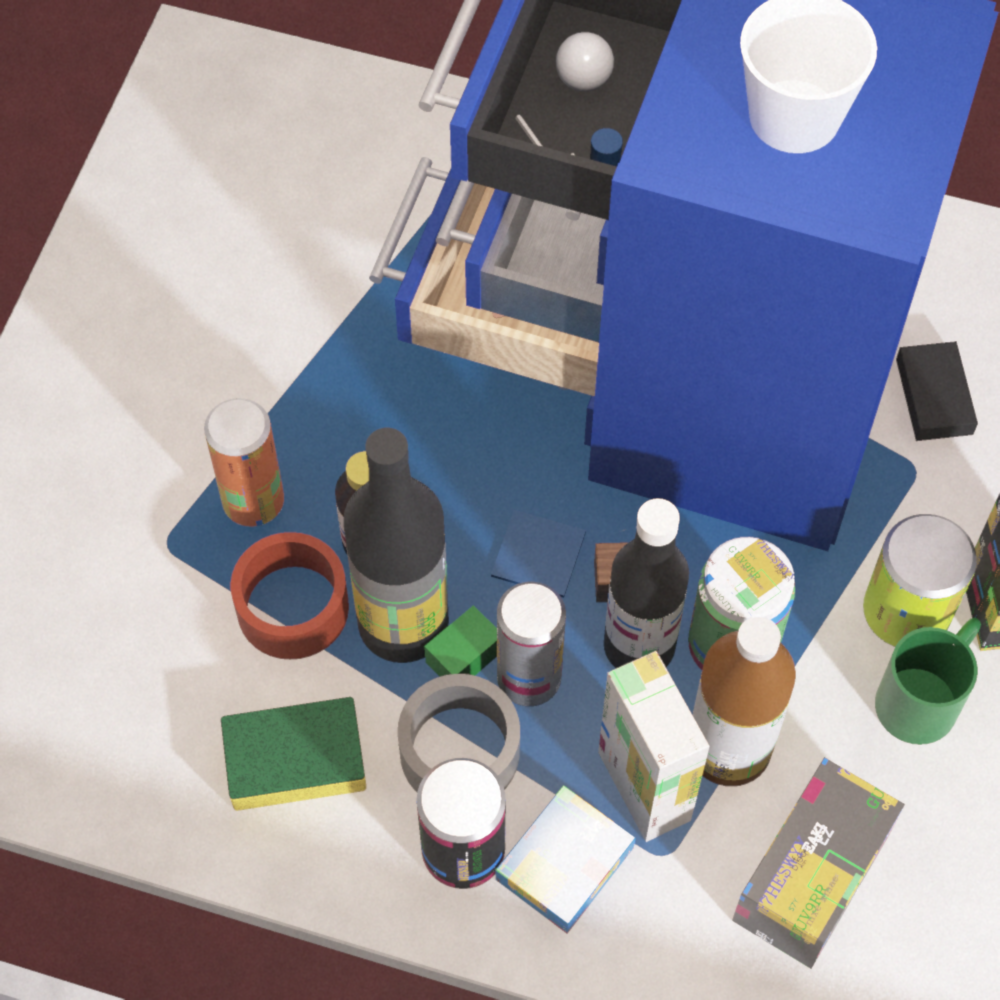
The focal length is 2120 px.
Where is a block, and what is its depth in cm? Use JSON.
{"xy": [463, 645], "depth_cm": 172.0}
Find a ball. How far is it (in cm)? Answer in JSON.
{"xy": [584, 61], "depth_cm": 154.4}
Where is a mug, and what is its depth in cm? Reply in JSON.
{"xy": [928, 679], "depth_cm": 174.0}
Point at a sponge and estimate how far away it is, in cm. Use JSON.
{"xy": [293, 753], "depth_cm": 167.8}
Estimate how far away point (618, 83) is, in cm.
158.3
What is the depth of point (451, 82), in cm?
202.7
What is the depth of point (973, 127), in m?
3.117
